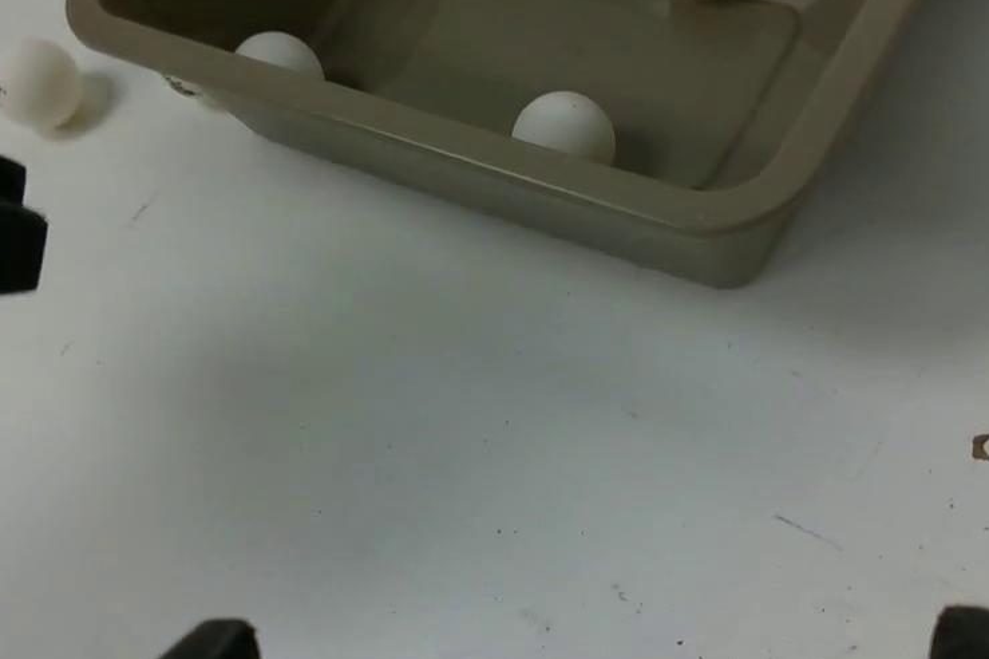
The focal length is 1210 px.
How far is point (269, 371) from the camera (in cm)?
48.2
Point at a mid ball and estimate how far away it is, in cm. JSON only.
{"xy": [564, 127], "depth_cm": 44.7}
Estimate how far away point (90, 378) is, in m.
0.500
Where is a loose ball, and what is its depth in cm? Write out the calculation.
Position in the image: (34, 82)
Edges: (8, 113), (68, 54)
Size in the image = √((68 − 8)² + (113 − 54)²) = 84 px
Real size ≈ 3.8 cm
Distance = focal length × real size / size in the image = 1210 × 3.8 / 84 = 54.7 cm
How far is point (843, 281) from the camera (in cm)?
44.4
